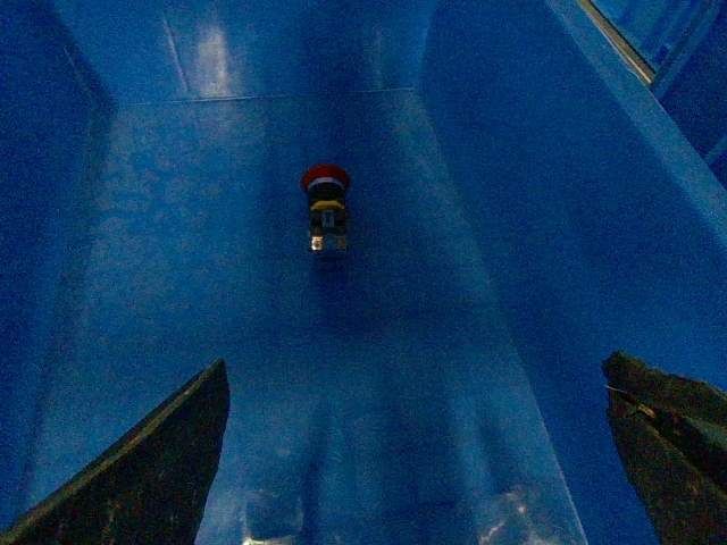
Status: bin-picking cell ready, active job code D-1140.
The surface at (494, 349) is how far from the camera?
31.6 cm.
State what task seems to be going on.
Picking a small part from a bin
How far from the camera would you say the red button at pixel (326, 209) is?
32.9 cm.
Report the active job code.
D-1140
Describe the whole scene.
The view looks down into a blue bin with smooth, slightly shiny walls, in dim light. A small part with a red round top, a yellow band and a metallic-looking end lies on the bin's floor. Two dark gripper fingers reach in from the lower left and lower right.
